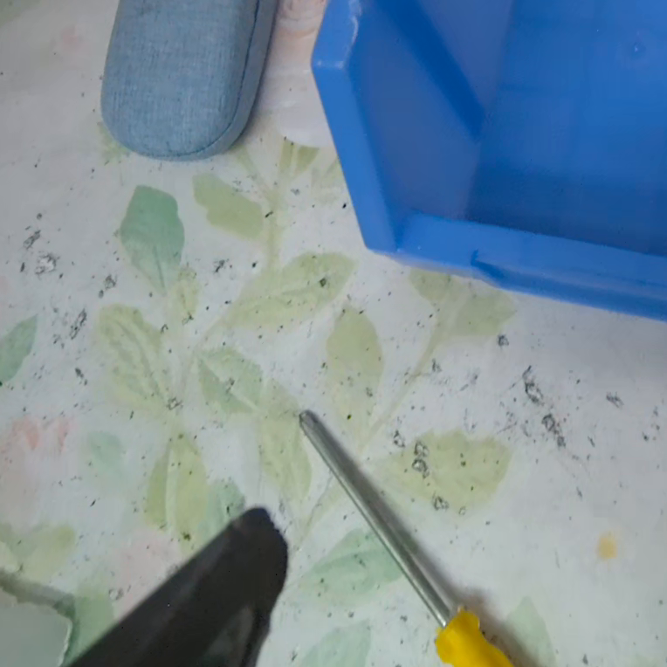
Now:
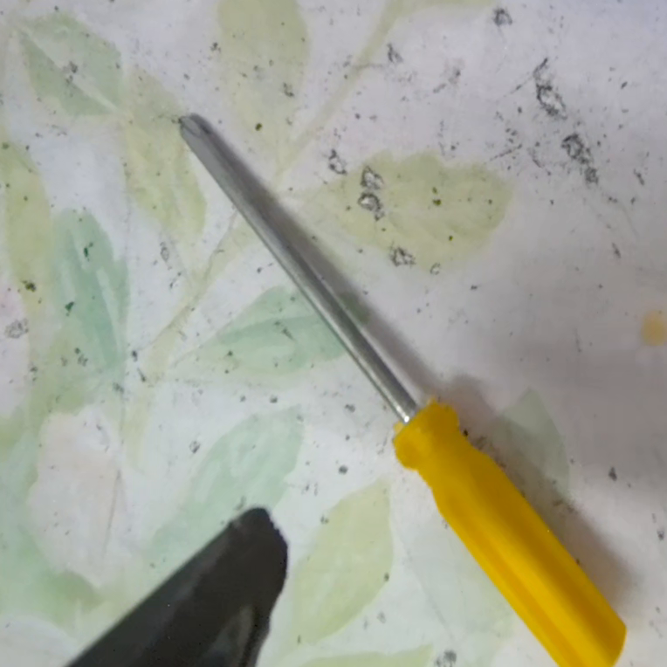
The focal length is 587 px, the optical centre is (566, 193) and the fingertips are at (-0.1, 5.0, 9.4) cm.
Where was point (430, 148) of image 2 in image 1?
[459, 427]
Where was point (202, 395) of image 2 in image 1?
[300, 614]
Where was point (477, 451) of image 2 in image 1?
[492, 647]
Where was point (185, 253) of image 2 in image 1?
[295, 507]
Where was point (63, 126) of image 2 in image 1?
[220, 421]
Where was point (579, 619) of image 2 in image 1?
out of view
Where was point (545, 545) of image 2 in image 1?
out of view
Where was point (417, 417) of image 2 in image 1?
[451, 622]
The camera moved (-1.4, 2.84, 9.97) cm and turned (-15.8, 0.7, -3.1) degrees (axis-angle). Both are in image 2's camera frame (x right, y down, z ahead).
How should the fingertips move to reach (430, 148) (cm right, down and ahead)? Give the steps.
Match in image 1: (459, 427)
Lens distortion: small, but non-square pixels can throw off triangulation
Depth by eye ~ 14.9 cm
Right of the camera = (x - centre x) * depth / focal length = (430 - 566) * 14.9 / 587 = -3.5 cm
Down from the camera = (y - centre y) * depth / focal length = (148 - 193) * 14.9 / 587 = -1.1 cm
Offset = (right, down, depth) - fingertips = (-3.5, -1.1, 14.9) - (-0.1, 5.0, 9.4) = (-3.4, -6.1, 5.5) cm
Between the fingers? no
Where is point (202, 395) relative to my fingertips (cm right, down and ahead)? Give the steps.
Match in image 1: (300, 614)
Lens distortion: small
Without the rotation = (300, 614) rotated by (15.8, -0.7, 3.1) degrees = (312, 394)
Parallax in x = 312 - 202 = 110 px
Pixels from centre = 312 - 566 = -254 px
Depth = (focal length * move right - pixels from centre * move ahead) / parallax = (587 * (-1.4) - (-254) * 9.97) / 110 = (-821.8 - (-2532.38)) / 110 = 1710.58 / 110 = 15.6 cm
Right of the camera ~ -9.7 cm
Down from the camera ~ 5.0 cm
Offset = (right, down, depth) - fingertips = (-9.7, 5.0, 15.6) - (-0.1, 5.0, 9.4) = (-9.6, 0.0, 6.2) cm
Between the fingers? no
